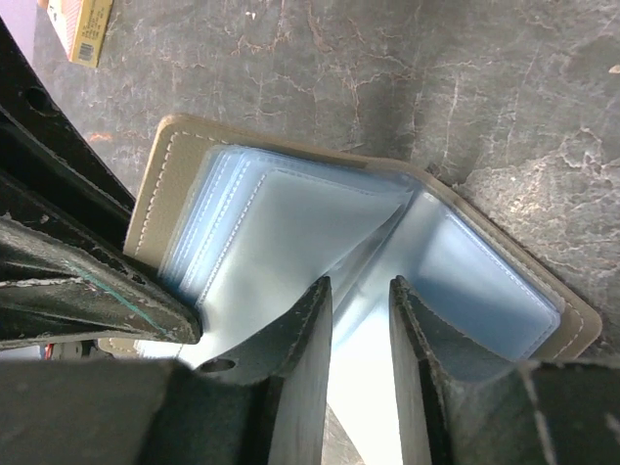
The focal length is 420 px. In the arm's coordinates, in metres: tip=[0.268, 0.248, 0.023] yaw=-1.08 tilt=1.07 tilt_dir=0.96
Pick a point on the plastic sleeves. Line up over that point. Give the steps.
Plastic sleeves: pixel (314, 206)
Spot straight below the gripper: (376, 281)
Offset right in the picture ≈ 0.005 m, after correcting for the viewing angle (in raw pixels, the point is left of the landing spot)
Offset up in the picture ≈ 0.026 m
Picture right, in the arm's axes = (cos(yaw), sin(yaw)) = (cos(-1.08), sin(-1.08)) = (0.471, -0.882)
Picture up, in the arm's axes = (-sin(yaw), cos(yaw)) = (0.882, 0.471)
Move = offset right × picture right + offset up × picture up = 0.005 × (0.471, -0.882) + 0.026 × (0.882, 0.471) = (0.025, 0.008) m
New position = tip + move = (0.268, 0.248) + (0.025, 0.008) = (0.293, 0.256) m
Length of the move = √(0.025² + 0.008²) = 0.026 m
Already lined up (within 0.02 m)? 0.026 ≥ 0.02, so no
